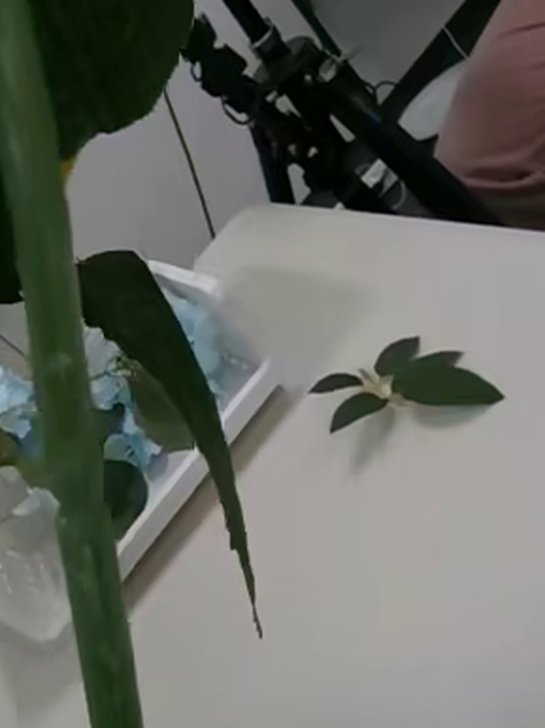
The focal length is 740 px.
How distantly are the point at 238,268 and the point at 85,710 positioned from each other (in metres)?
0.55

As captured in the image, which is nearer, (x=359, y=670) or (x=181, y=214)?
(x=359, y=670)

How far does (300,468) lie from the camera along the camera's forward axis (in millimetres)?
613

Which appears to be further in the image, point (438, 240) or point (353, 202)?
point (353, 202)

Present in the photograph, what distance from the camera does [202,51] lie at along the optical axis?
2.962ft

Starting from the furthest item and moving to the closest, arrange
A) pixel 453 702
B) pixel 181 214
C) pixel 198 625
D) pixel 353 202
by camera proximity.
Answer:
1. pixel 181 214
2. pixel 353 202
3. pixel 198 625
4. pixel 453 702

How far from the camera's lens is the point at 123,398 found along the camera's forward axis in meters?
0.77

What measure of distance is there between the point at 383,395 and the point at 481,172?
2.071 ft

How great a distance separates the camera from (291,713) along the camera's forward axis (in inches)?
18.19

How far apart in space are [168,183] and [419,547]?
216.5cm

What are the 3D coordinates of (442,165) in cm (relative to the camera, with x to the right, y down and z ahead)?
(24.8, -29.0, 115.1)

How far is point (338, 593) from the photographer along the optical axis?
503 mm

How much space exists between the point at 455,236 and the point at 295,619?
1.196 ft

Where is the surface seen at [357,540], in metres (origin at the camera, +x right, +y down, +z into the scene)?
(0.060, 0.126, 0.523)

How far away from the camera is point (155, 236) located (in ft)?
8.18

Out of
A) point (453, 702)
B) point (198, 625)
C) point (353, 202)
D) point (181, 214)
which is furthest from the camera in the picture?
point (181, 214)

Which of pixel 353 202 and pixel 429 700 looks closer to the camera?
pixel 429 700

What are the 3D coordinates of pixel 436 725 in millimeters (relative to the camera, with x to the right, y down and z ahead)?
(91, 200, 398)

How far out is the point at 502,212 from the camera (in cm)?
113.6

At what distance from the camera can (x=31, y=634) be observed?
0.62 m

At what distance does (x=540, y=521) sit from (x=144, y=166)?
219.0 centimetres

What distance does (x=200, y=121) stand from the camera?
250.1 centimetres

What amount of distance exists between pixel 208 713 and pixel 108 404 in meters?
0.36
